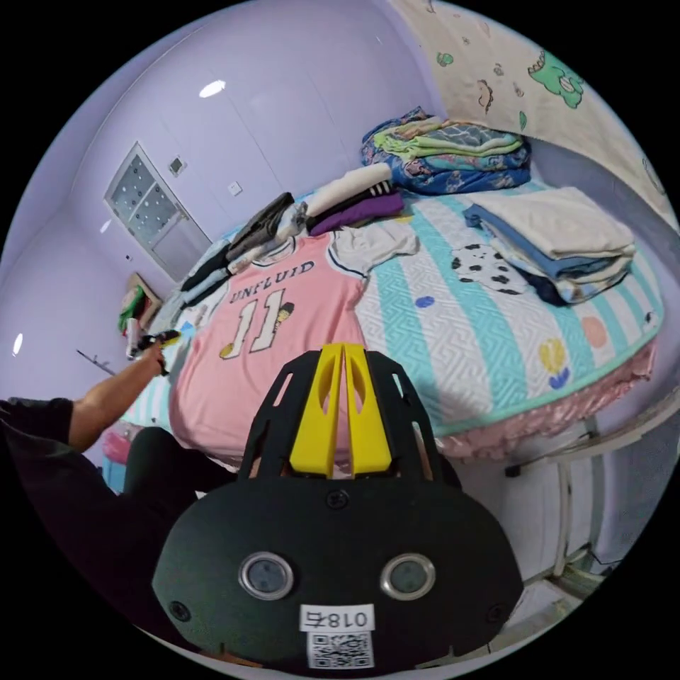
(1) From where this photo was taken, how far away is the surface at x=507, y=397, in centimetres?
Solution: 17.4 cm
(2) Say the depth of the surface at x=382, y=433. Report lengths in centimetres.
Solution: 6.8 cm
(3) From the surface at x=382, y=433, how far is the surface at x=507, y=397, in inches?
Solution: 8.0 in
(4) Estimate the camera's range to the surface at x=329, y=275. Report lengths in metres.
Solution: 0.377 m
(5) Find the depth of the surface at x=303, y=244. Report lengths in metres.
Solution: 0.503 m
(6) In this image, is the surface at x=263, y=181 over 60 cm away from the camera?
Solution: yes
